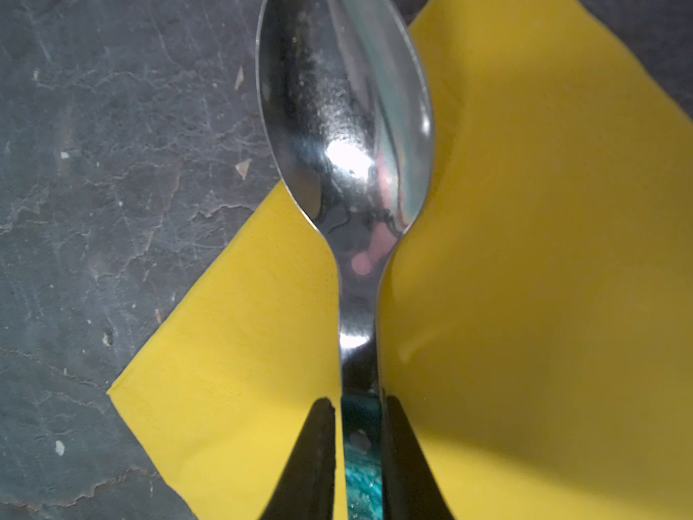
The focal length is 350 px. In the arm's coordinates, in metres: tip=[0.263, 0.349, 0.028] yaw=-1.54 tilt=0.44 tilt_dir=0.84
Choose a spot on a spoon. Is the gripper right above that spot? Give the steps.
Spoon: pixel (342, 105)
Spot straight below the gripper: (354, 423)
Error right in the image ≈ -0.001 m
Error up in the image ≈ 0.077 m
Image right, in the arm's axes = (cos(yaw), sin(yaw)) = (cos(-1.54), sin(-1.54)) = (0.031, -1.000)
Image up, in the arm's axes = (-sin(yaw), cos(yaw)) = (1.000, 0.031)
Move = error right · image right + error up · image up = -0.001 · (0.031, -1.000) + 0.077 · (1.000, 0.031) = (0.077, 0.003) m
Goal = tip + move = (0.263, 0.349) + (0.077, 0.003) = (0.340, 0.352) m
Length of the move = √(0.077² + 0.003²) = 0.077 m
Lined up (within 0.02 m)? 0.077 ≥ 0.02, so no
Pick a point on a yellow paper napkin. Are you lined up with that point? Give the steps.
Yellow paper napkin: pixel (569, 304)
Spot straight below the gripper: (354, 423)
Error right in the image ≈ 0.051 m
Error up in the image ≈ 0.033 m
Image right, in the arm's axes = (cos(yaw), sin(yaw)) = (cos(-1.54), sin(-1.54)) = (0.031, -1.000)
Image up, in the arm's axes = (-sin(yaw), cos(yaw)) = (1.000, 0.031)
Move = error right · image right + error up · image up = 0.051 · (0.031, -1.000) + 0.033 · (1.000, 0.031) = (0.035, -0.050) m
Goal = tip + move = (0.263, 0.349) + (0.035, -0.050) = (0.298, 0.299) m
Length of the move = √(0.035² + (-0.050)²) = 0.061 m
Lined up (within 0.02 m)? 0.061 ≥ 0.02, so no
